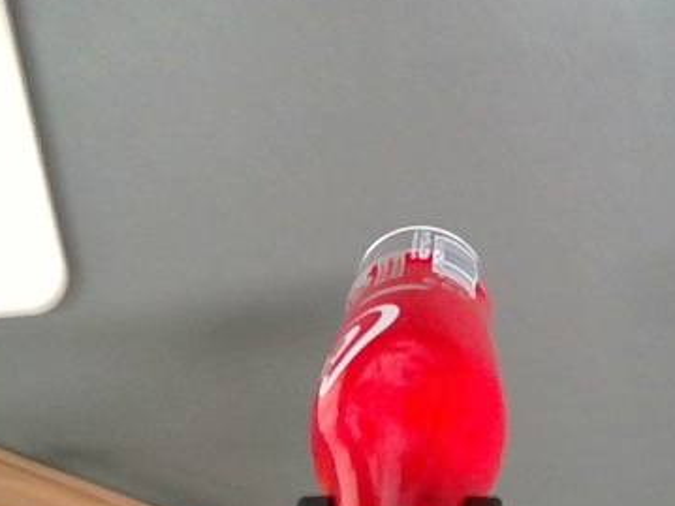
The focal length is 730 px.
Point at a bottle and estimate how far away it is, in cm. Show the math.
Location: (403, 420)
Endpoints: (318, 478), (495, 478)
Size in pixels = 495 - 318 = 177 px
True size: about 4.0 cm
Depth = focal length * true size / size in pixels = 730 * 4.0 / 177 = 16.5 cm
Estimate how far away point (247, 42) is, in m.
0.520
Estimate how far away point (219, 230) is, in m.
0.550
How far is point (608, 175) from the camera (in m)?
0.540
